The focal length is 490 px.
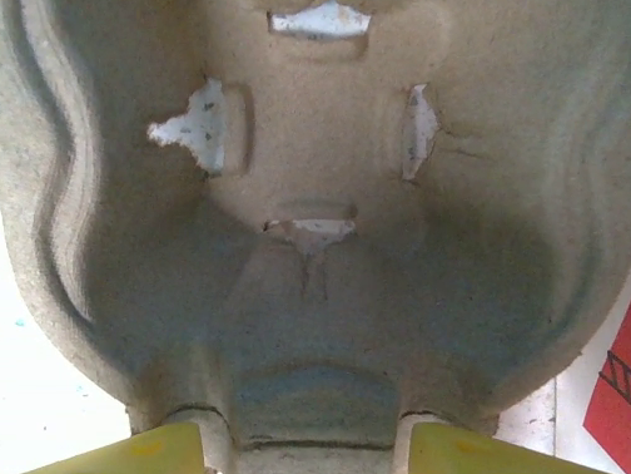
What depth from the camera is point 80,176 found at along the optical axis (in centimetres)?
7.6

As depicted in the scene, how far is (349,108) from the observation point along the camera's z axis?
0.116 metres

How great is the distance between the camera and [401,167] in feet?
0.392

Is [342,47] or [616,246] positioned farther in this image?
[342,47]

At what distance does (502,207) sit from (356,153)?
0.038 m

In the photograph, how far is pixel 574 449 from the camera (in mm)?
143

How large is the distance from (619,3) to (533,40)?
14 mm

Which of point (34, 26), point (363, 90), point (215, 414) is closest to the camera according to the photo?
point (34, 26)

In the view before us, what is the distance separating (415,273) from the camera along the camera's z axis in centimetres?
11.1

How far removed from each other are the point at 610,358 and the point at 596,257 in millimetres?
48

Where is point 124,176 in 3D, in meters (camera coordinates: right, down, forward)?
(-0.033, -0.010, 0.084)

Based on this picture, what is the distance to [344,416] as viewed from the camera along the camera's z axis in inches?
3.51

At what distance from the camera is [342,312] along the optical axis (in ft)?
0.327

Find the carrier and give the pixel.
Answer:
(309, 210)

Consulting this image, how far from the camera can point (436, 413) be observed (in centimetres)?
9.2

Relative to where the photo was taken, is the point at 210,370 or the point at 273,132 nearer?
the point at 210,370

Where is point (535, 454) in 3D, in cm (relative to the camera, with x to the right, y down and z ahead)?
(3.4, 3.3, 7.4)

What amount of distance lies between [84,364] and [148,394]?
0.042ft
